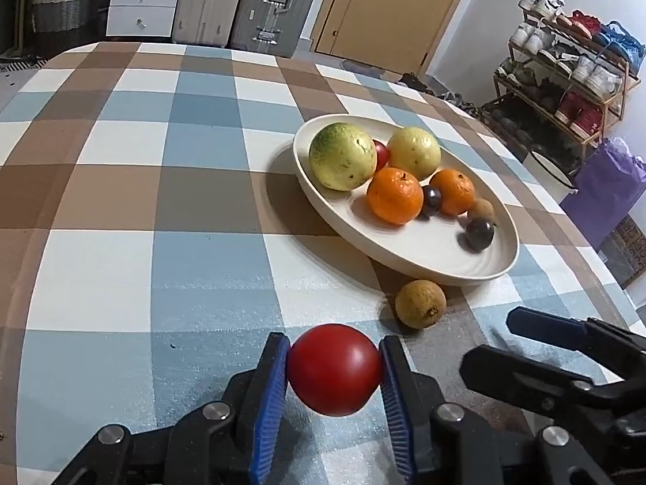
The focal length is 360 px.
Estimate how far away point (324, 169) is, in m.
0.23
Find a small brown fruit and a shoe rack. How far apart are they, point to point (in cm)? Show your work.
Small brown fruit: pixel (420, 304), depth ≈ 18.3 cm
Shoe rack: pixel (569, 82), depth ≈ 128.1 cm
Offset across the image ≈ 137.5 cm
Depth offset = 128.1 - 18.3 = 109.8 cm
Straight-line distance = √(offset across the image² + depth offset²) = √(137.5² + 109.8²) = 176.0 cm
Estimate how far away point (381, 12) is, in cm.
201.9
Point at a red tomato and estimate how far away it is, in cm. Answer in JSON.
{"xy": [333, 377], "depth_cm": 10.6}
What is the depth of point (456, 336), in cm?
20.7
